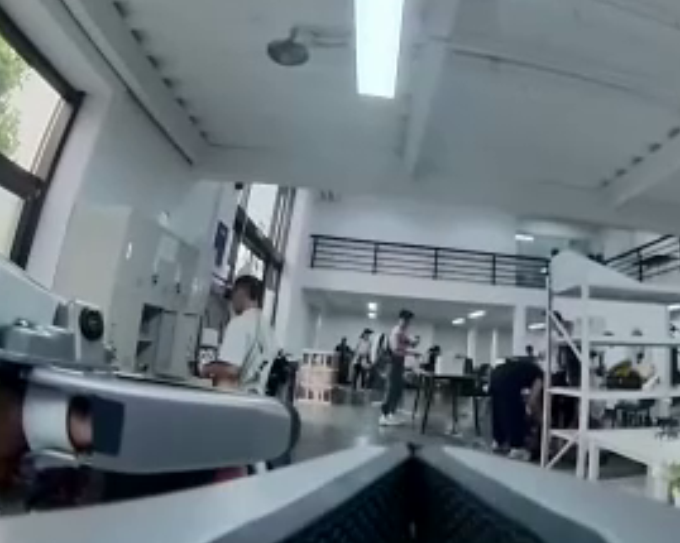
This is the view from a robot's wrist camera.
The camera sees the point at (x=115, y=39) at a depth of seven feet.
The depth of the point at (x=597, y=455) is seven feet.
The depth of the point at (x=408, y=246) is eighteen feet.
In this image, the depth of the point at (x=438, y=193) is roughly eleven feet.
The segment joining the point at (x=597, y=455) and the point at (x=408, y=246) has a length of twelve feet.
